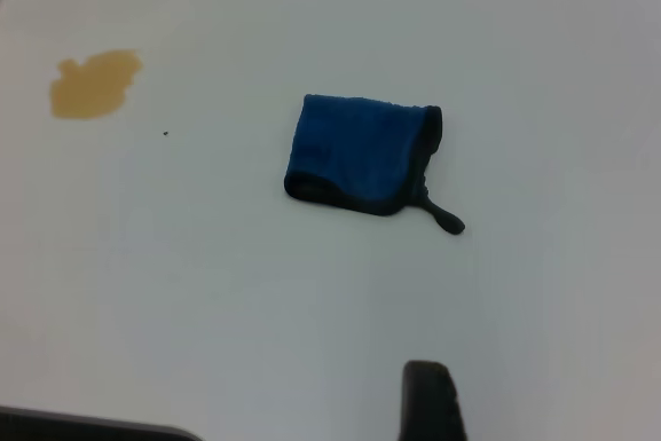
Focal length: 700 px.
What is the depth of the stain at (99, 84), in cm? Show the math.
True size ≈ 7.0 cm
Edge pixels: (51, 95), (131, 78)
Size in the image = √((131 - 51)² + (95 - 78)²) = 82 px
Distance from the camera = focal length · true size / size in the image = 700 · 7.0 / 82 = 59.8 cm
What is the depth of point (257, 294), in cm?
50.9
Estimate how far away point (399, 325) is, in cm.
49.6
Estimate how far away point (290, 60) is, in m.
0.63
